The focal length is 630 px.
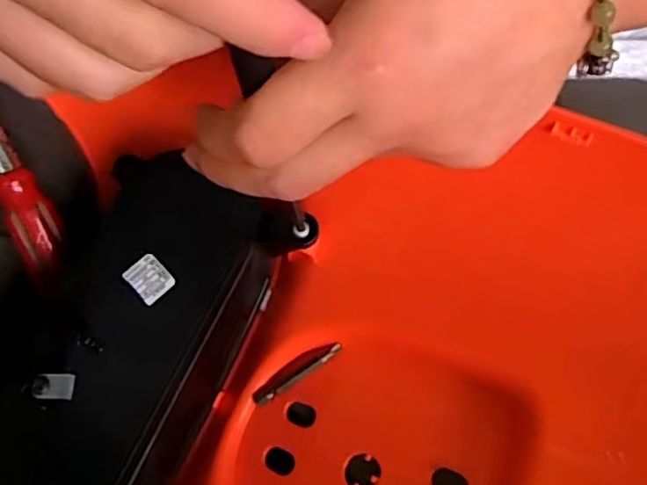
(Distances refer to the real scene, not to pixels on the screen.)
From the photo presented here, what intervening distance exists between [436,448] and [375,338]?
0.054 meters

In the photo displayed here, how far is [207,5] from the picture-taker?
0.140 m

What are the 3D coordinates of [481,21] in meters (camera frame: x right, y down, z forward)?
(0.044, -0.062, 0.177)

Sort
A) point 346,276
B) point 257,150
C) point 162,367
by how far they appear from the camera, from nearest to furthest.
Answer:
point 257,150 → point 162,367 → point 346,276

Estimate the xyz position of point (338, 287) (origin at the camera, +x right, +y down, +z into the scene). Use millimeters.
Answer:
(7, 21, 296)

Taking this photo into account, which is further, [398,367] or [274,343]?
[274,343]

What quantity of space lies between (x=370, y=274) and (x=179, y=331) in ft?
0.288

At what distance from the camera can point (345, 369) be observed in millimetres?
295

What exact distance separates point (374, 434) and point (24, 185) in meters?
0.208

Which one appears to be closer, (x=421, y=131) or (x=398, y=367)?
(x=421, y=131)

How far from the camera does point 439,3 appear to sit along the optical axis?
0.567 ft

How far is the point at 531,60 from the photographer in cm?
19.2

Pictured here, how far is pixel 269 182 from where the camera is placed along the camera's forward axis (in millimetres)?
203

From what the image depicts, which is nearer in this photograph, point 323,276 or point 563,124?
point 563,124

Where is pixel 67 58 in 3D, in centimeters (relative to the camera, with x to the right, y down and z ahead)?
(-6.5, -4.7, 16.0)

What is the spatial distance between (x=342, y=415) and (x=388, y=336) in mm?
42

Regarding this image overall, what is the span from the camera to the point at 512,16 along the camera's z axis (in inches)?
7.08

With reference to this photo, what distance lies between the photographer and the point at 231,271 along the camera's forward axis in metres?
0.278

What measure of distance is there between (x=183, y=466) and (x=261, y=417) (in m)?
0.044

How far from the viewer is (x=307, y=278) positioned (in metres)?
0.305

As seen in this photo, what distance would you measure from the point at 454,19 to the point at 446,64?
0.48 inches

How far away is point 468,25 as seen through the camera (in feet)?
0.577

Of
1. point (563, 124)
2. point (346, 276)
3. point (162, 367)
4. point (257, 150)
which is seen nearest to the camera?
point (257, 150)
